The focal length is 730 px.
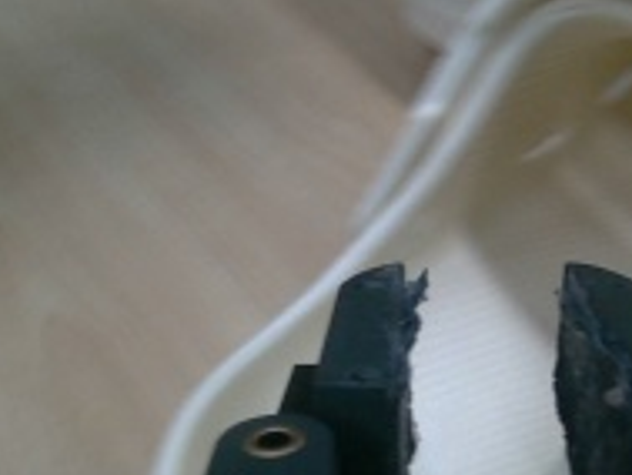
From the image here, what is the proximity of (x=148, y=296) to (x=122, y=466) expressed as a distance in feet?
0.203

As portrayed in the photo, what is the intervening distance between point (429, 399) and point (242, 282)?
0.080 metres

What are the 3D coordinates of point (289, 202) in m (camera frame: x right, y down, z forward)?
(-0.009, -0.013, 0.274)

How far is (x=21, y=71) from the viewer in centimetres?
37.0

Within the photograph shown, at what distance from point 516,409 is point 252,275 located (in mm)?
102

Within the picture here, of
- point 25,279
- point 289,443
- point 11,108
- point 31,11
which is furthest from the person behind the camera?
point 31,11

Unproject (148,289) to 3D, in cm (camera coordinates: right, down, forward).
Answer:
(-5.6, 1.8, 26.2)

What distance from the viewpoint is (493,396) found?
0.203 m

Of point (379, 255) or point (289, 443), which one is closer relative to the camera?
point (289, 443)

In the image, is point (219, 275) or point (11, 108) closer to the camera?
point (219, 275)

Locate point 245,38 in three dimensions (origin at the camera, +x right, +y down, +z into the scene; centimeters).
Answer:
(-3.0, -9.1, 34.8)

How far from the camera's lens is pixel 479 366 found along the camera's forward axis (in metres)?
0.210

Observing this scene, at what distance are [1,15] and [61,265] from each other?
0.191 metres

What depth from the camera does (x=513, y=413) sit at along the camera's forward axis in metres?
0.198

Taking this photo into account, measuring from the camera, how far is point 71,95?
348 mm

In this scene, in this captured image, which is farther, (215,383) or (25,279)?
(25,279)

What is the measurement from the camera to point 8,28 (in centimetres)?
39.8

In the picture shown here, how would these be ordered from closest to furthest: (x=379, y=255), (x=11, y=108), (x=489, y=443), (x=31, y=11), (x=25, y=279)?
(x=489, y=443)
(x=379, y=255)
(x=25, y=279)
(x=11, y=108)
(x=31, y=11)

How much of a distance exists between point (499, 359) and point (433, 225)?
0.182 ft

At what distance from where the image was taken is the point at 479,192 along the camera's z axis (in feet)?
0.801

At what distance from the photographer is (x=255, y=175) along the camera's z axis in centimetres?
28.7

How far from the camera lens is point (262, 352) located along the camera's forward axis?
0.752 ft

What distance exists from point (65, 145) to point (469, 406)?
20.9 cm
